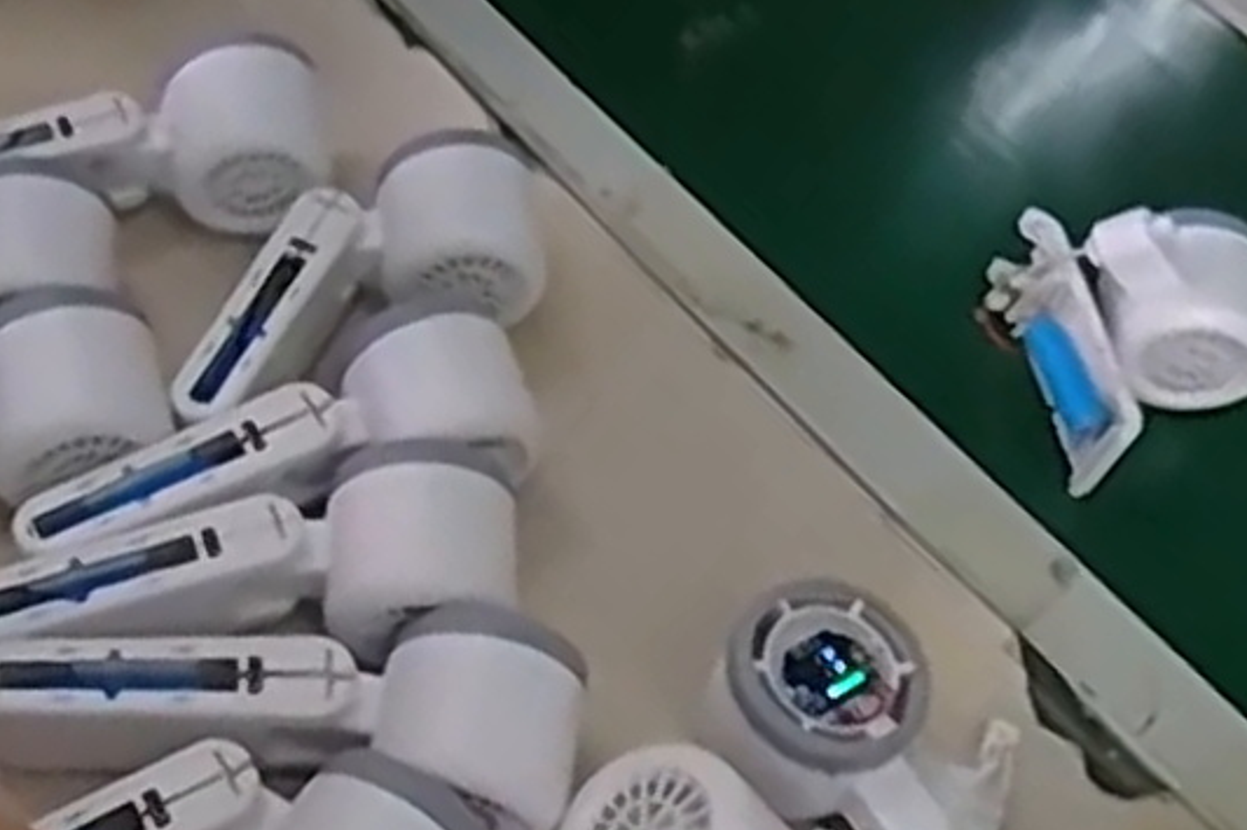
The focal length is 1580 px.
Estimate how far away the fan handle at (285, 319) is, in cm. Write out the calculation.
Edge pixels: (346, 193), (193, 423)
Physical span ≈ 9.5 cm
Span in pixels = √((346 − 193)² + (423 − 193)²) = 276 px
Depth = focal length × physical span / span in pixels = 1580 × 9.5 / 276 = 54.4 cm
